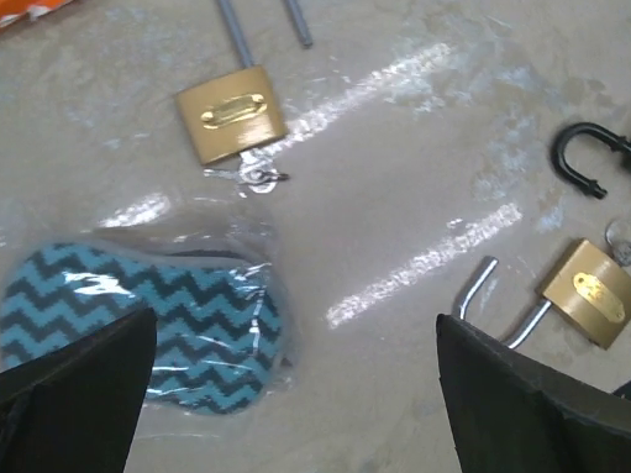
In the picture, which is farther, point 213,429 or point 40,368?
point 213,429

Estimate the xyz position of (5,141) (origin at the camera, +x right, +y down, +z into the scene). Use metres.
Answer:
(-0.185, -0.057, 0.287)

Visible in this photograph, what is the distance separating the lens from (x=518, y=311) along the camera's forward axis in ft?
1.110

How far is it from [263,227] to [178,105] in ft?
0.296

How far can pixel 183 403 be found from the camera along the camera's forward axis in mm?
257

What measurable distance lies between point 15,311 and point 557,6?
0.384 metres

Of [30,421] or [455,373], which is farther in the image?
[455,373]

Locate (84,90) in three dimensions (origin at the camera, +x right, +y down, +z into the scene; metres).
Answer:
(-0.140, -0.088, 0.292)

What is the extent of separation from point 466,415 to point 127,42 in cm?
28.3

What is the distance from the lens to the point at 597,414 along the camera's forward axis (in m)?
0.072

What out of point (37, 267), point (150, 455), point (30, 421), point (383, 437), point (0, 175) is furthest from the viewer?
point (383, 437)

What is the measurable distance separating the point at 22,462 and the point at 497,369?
0.292ft

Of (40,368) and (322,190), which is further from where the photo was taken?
(322,190)

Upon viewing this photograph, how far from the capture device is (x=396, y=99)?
31.8 centimetres

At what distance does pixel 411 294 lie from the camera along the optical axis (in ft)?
1.073

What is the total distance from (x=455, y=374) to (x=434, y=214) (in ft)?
0.691

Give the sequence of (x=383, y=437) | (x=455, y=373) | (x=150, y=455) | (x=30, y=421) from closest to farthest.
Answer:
(x=30, y=421) → (x=455, y=373) → (x=150, y=455) → (x=383, y=437)

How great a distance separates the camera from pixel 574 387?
88 mm

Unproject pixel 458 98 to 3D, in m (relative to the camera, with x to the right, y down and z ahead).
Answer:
(0.097, -0.093, 0.324)

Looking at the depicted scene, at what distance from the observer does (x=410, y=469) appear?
0.335m

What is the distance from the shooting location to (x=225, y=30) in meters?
0.301

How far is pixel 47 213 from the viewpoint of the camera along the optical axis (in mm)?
293

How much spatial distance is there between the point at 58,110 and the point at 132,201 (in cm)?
6.9
